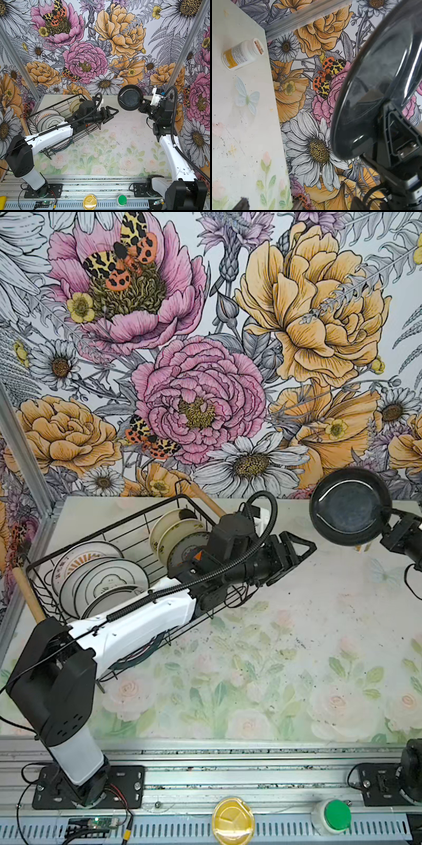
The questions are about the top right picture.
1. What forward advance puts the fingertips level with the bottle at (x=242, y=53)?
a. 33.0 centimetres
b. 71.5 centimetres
a
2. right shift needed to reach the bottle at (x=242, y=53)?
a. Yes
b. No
b
